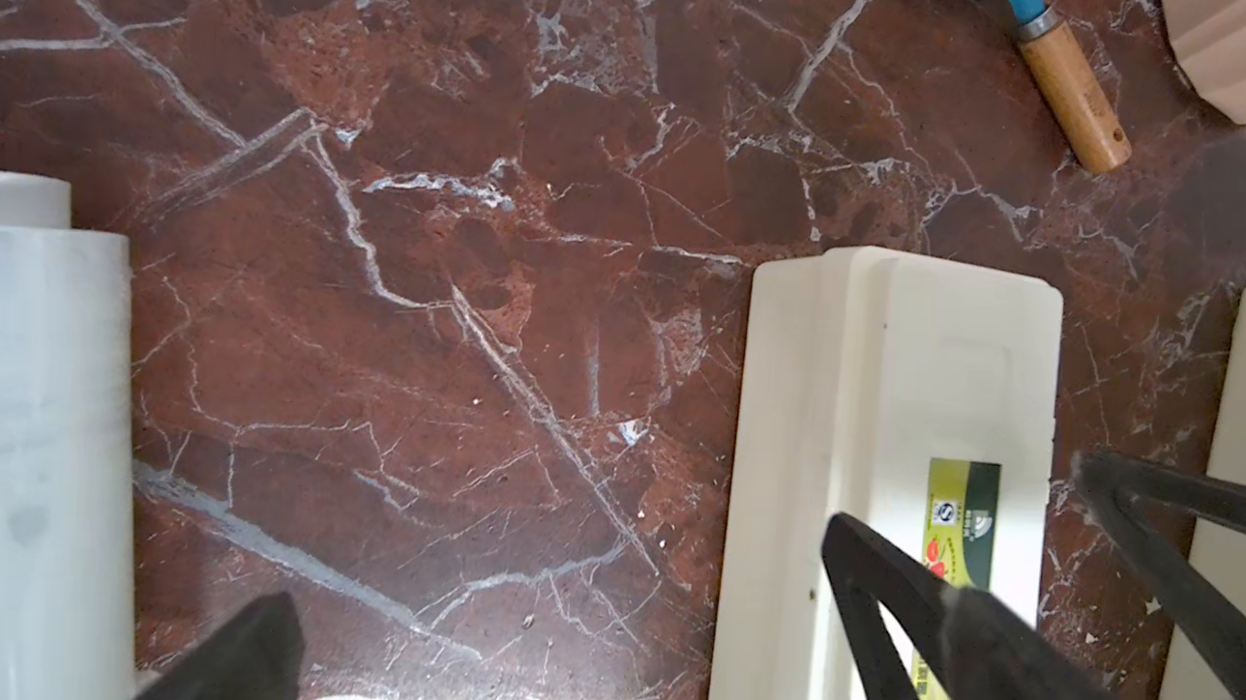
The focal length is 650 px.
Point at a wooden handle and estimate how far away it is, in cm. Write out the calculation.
Position in the image: (1057, 62)
Opposite edges: (1042, 34), (1113, 168)
Apparent span = √((1113 − 1042)² + (168 − 34)²) = 152 px
True span ≈ 7.8 cm
Depth = focal length × true span / apparent span = 650 × 7.8 / 152 = 33.4 cm
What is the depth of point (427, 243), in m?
0.25
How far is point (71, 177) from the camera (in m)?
0.21
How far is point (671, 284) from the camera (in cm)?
28.0
